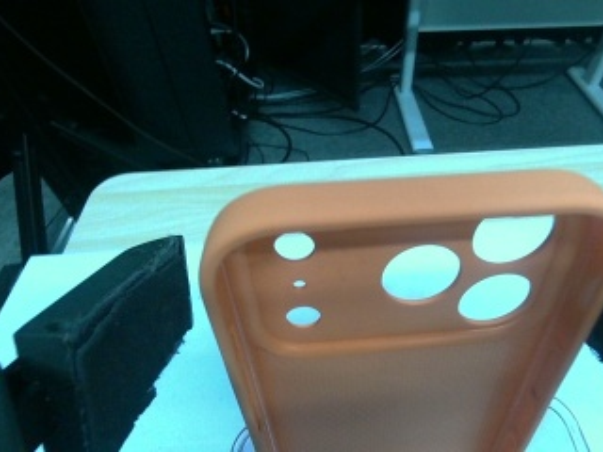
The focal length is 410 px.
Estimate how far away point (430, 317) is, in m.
0.08
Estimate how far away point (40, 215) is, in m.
0.99
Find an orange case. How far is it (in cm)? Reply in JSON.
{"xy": [400, 377], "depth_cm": 9.5}
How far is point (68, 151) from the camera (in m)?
1.06
